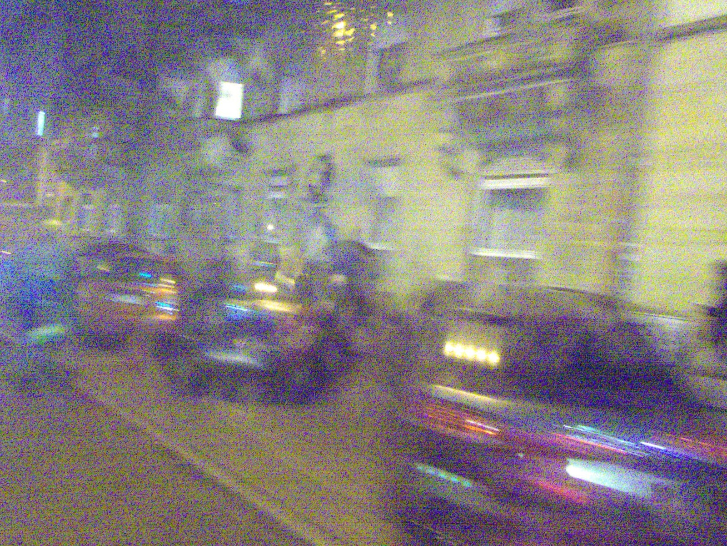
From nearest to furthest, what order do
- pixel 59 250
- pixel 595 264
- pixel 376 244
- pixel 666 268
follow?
pixel 59 250 → pixel 666 268 → pixel 595 264 → pixel 376 244

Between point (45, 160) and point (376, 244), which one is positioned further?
point (45, 160)

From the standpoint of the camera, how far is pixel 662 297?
7.11 m

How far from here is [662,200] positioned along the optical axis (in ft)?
23.6

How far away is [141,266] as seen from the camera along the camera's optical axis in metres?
6.49

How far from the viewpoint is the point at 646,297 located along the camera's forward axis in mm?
7237

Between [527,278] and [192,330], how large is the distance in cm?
621

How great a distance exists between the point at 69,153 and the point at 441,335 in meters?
25.0

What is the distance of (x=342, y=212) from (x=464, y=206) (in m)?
3.55

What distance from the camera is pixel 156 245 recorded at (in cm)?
1840

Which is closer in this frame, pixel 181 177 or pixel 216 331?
pixel 216 331

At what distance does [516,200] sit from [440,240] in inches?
69.4

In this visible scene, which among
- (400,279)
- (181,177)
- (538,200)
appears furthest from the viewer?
(181,177)

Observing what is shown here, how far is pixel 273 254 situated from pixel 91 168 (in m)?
12.1

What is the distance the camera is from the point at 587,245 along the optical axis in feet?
25.9

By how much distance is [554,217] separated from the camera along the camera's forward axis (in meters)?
8.25

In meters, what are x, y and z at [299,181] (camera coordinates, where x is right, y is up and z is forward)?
(-1.85, 2.52, 12.90)

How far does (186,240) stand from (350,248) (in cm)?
989

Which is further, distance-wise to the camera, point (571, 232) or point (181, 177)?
point (181, 177)

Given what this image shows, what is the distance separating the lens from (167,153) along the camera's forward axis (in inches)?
722

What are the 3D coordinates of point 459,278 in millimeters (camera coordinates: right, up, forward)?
(2005, -115, 9429)

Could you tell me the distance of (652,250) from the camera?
7.25 m

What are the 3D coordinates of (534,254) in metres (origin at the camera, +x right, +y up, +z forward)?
(3.31, 0.34, 8.72)
